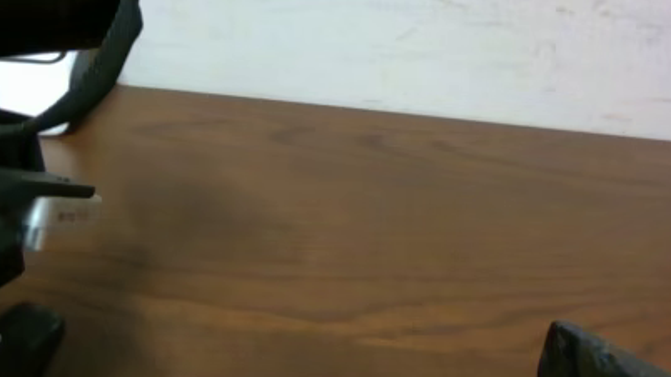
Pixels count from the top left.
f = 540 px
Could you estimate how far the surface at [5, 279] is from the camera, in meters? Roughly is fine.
Maybe 0.16 m.
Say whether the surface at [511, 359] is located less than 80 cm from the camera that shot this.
Yes.
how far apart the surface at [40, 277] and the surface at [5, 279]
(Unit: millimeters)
It comes to 177 mm.
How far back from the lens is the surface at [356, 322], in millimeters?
338 mm or so.
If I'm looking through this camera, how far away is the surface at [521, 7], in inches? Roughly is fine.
Approximately 22 in.
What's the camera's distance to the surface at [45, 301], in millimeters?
Roughly 304 mm.
